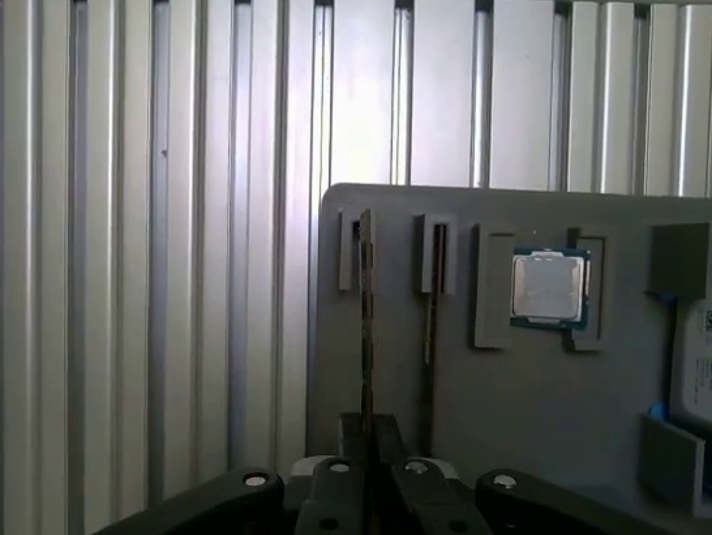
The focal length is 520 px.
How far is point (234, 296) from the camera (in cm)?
25.4
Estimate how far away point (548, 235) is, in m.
0.245
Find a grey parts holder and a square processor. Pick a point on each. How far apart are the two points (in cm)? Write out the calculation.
Grey parts holder: at (544, 402), depth ≈ 24.9 cm
Square processor: at (550, 281), depth ≈ 23.8 cm
Offset across the image ≈ 5.9 cm
Depth offset = 24.9 − 23.8 = 1.1 cm
Distance = √(offset across the image² + depth offset²) = √(5.9² + 1.1²) = 6.0 cm
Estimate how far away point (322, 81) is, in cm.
25.1
